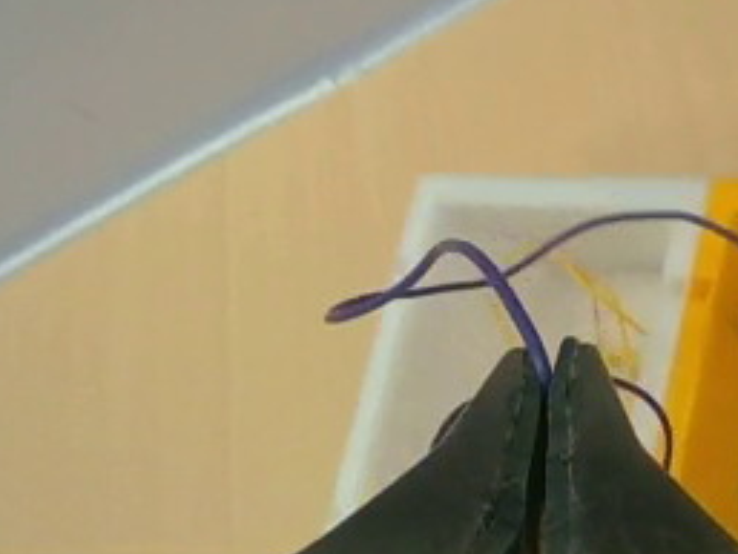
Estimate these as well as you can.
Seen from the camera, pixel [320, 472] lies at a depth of 516 millimeters.
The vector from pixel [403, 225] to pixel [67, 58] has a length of 192 millimeters.
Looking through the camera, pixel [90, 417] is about 645 millimeters away.
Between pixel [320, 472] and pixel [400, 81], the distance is 190 millimeters.
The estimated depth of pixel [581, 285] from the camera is 428 millimeters.
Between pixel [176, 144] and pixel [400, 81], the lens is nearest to pixel [400, 81].
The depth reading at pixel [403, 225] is 529 millimeters.
